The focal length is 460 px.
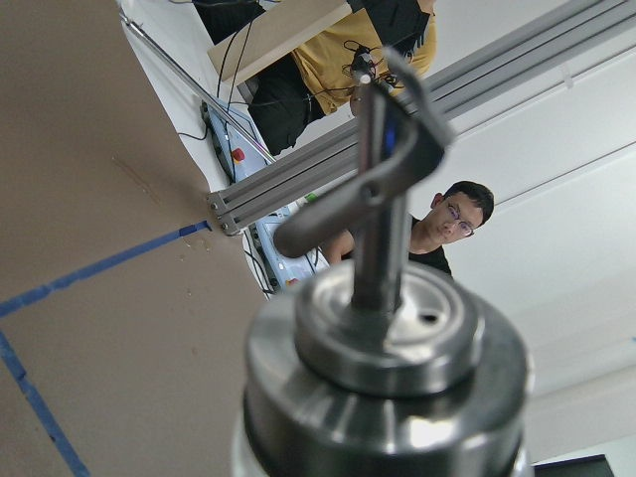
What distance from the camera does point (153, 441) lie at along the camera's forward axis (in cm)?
40.4

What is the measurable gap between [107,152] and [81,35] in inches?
6.99

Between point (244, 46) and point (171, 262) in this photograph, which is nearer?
point (171, 262)

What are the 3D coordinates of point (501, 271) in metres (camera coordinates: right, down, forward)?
(1.001, 0.191, 2.528)

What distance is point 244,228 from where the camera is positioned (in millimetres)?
683

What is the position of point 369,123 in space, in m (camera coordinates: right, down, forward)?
(0.015, -0.033, 0.136)

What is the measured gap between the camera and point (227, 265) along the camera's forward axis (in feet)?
2.131

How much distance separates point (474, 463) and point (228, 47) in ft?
4.292

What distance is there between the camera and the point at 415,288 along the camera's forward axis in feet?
0.521

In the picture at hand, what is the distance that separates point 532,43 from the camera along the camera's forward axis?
1.775 feet

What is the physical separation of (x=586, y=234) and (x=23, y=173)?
2.599 metres

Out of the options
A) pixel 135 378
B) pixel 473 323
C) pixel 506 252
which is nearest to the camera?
pixel 473 323

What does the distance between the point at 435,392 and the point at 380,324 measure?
0.025 m

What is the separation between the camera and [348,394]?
13.2cm

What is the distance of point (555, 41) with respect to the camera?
536mm

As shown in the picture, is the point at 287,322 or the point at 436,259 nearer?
the point at 287,322

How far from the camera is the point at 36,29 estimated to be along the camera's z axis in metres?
0.508

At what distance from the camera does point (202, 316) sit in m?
0.547

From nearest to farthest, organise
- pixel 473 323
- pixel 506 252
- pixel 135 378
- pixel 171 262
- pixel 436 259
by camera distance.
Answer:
pixel 473 323
pixel 135 378
pixel 171 262
pixel 436 259
pixel 506 252

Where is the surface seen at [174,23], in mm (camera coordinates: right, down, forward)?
(-362, -535, 1149)

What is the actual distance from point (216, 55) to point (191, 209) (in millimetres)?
795

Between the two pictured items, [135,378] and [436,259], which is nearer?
[135,378]

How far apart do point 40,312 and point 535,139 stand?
2464 mm
